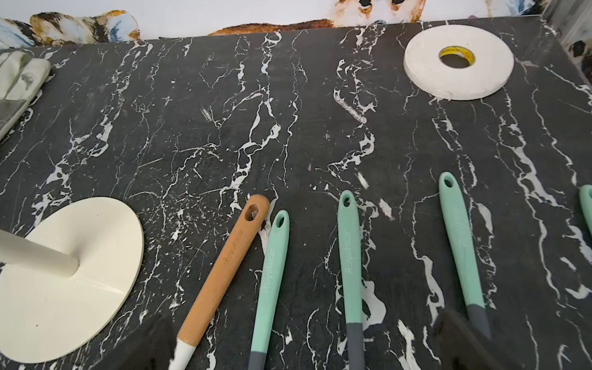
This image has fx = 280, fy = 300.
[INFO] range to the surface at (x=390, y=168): 0.28 meters.
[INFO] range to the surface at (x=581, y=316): 0.20 meters.
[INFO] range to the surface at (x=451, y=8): 0.39 meters.
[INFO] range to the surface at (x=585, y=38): 0.35 meters.
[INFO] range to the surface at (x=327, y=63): 0.36 meters.
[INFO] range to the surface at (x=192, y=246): 0.27 meters.
